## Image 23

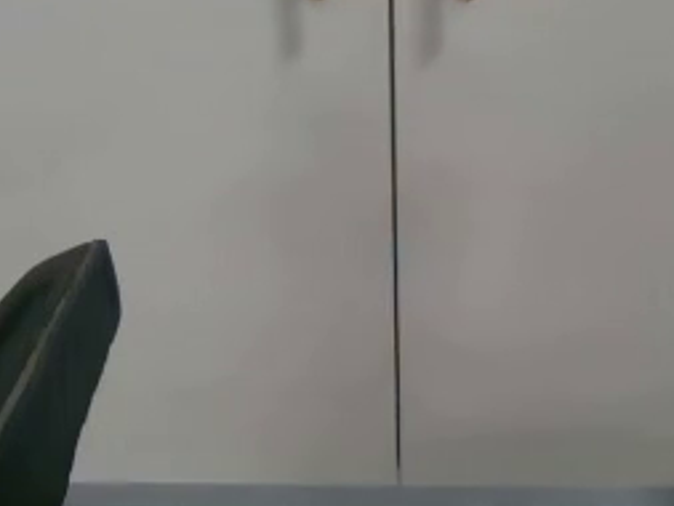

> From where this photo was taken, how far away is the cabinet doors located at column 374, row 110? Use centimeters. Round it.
55cm
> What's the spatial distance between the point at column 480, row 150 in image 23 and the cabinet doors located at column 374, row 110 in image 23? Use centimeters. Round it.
7cm
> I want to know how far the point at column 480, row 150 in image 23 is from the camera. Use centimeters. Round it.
56cm
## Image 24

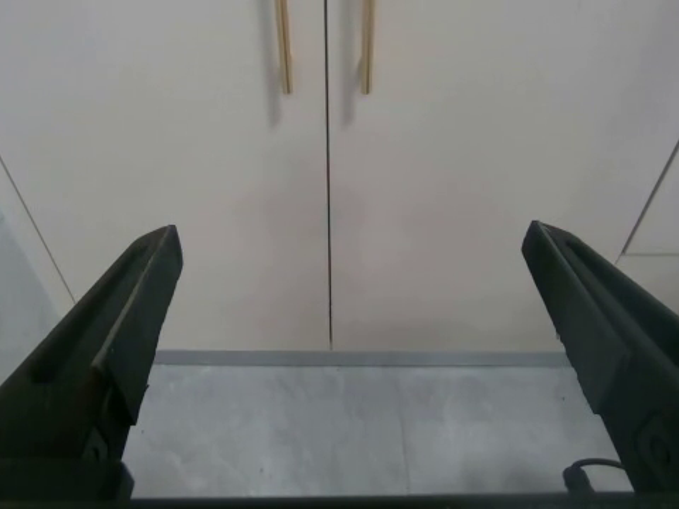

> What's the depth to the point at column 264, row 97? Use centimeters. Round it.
50cm
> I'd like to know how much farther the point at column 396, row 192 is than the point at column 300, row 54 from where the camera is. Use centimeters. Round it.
11cm
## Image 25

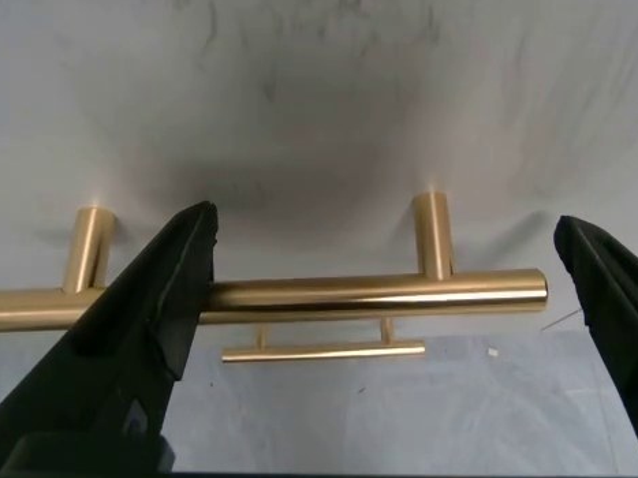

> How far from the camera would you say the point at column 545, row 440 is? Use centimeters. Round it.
47cm
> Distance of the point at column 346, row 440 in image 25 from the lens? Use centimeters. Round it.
49cm
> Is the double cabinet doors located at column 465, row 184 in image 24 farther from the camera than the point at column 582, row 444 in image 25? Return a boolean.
True
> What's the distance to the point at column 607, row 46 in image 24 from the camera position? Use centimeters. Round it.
48cm
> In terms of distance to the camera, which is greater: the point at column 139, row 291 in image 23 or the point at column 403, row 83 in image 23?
The point at column 139, row 291 in image 23
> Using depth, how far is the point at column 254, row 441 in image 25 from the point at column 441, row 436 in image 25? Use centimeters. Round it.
21cm
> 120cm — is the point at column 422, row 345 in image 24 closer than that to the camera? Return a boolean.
True
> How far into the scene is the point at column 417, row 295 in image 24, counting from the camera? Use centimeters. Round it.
70cm
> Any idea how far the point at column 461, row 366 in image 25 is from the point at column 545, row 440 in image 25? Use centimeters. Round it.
12cm
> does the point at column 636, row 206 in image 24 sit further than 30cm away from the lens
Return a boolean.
True
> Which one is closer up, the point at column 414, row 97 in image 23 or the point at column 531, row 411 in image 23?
The point at column 414, row 97 in image 23
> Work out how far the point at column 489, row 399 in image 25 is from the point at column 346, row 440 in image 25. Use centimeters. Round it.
17cm
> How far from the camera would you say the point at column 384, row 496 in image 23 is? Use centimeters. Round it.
84cm
